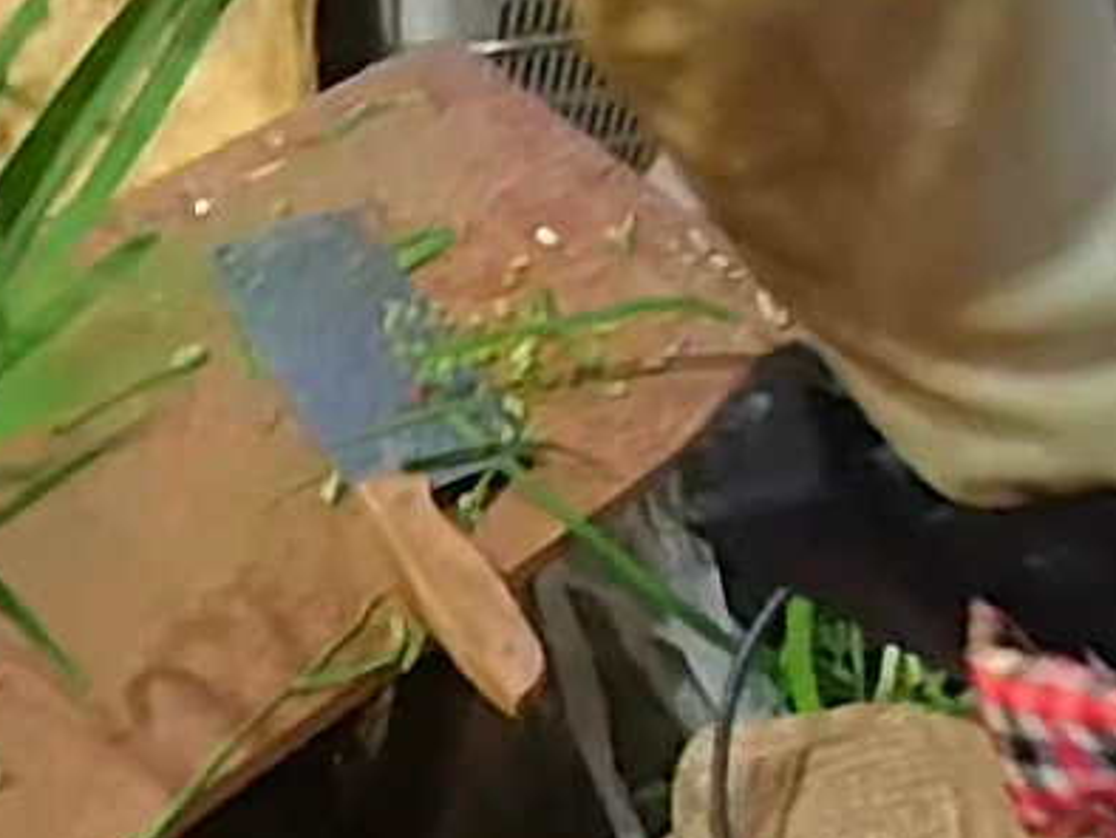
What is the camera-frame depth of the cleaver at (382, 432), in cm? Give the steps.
Opposite edges: (257, 231), (542, 684)
Actual size parallel to the image plane ≈ 22.4 cm
Size in the image = √((542 − 257)² + (684 − 231)²) = 535 px
Focal length ≈ 1730 px
Distance from the camera = focal length × actual size / size in the image = 1730 × 22.4 / 535 = 72.4 cm
